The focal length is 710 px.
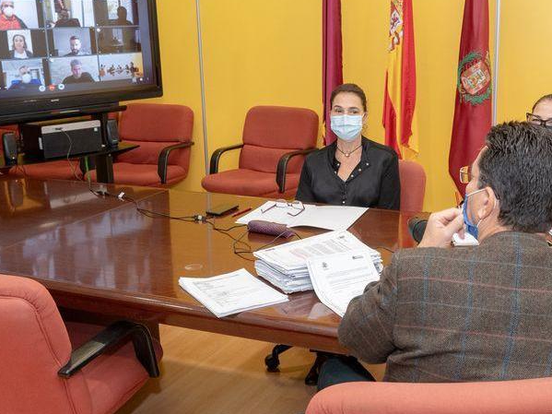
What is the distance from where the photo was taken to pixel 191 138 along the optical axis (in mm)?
5226

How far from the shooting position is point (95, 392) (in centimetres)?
203

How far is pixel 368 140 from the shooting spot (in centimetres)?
313

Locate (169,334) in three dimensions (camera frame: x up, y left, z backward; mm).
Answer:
(-600, 494, -3472)

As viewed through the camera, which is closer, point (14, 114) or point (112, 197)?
point (112, 197)

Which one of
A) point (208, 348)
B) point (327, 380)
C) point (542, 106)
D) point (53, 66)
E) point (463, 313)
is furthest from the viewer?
point (53, 66)

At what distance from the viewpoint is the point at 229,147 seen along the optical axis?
4671mm

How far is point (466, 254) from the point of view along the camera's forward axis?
130 cm

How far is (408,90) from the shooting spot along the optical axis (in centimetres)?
425

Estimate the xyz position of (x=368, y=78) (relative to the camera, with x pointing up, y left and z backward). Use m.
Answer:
(0.86, -0.62, -4.71)

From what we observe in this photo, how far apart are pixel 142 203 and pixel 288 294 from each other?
1.21 m

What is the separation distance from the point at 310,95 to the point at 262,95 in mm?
388

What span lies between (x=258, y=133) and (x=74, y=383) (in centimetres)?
305

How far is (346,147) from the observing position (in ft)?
10.1

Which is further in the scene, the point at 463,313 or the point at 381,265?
the point at 381,265

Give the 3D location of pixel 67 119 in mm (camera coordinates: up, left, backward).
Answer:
(483, 1129, -4095)

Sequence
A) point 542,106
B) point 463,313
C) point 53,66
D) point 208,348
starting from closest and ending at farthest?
point 463,313 < point 542,106 < point 208,348 < point 53,66

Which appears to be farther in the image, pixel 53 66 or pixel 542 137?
pixel 53 66

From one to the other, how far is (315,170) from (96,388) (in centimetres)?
142

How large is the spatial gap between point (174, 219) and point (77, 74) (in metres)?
1.66

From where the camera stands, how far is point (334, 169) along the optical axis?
310 centimetres

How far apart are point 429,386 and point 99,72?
3405mm

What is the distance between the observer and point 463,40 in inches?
159
